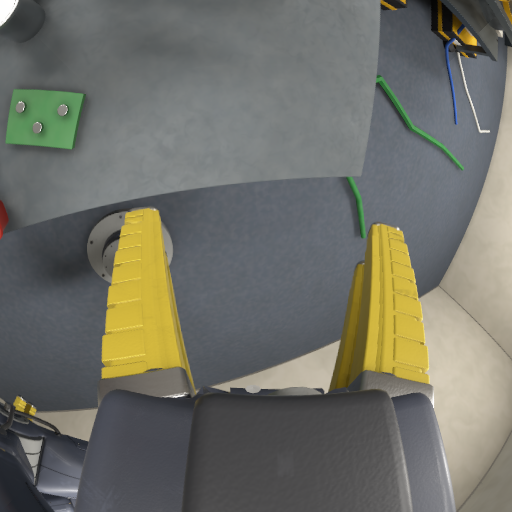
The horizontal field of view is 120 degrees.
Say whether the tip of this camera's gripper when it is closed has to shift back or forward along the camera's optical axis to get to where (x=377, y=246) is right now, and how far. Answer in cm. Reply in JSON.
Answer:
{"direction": "back", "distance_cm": 3.4}

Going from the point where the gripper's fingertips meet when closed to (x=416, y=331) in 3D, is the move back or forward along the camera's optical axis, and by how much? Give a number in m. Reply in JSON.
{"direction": "back", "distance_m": 0.077}

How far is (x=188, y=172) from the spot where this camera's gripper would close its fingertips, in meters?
0.364

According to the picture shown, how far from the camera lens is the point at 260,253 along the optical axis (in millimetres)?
1785

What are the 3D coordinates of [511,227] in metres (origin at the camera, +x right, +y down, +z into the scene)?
(4.397, -0.490, 2.531)

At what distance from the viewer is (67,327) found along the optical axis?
145.3 cm

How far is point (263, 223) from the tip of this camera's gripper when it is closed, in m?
1.512

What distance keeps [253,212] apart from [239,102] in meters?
1.163

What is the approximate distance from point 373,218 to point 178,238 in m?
1.705

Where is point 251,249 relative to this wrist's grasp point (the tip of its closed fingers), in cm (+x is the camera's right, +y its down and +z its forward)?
(-3.7, -3.8, 158.5)

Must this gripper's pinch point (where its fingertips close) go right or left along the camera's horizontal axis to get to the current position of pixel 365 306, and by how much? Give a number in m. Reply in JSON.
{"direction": "right", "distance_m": 0.037}

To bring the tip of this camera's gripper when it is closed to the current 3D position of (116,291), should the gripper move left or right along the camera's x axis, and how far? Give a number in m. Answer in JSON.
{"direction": "left", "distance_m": 0.055}

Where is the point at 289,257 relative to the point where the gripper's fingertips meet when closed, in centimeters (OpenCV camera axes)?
(26.0, 2.0, 178.0)

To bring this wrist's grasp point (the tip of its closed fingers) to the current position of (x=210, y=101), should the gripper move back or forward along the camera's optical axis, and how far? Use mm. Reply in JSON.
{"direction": "forward", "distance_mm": 234}

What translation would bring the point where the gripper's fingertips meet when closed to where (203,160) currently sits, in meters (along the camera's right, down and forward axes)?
(-0.108, -0.178, 0.297)

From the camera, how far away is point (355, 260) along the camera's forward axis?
7.632ft

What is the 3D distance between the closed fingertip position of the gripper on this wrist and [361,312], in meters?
0.074

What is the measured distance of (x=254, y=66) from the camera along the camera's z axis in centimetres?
36.6

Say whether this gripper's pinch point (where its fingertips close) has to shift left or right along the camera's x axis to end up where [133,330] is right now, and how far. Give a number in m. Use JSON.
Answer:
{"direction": "left", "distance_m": 0.042}

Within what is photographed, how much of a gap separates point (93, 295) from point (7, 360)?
1.480 metres
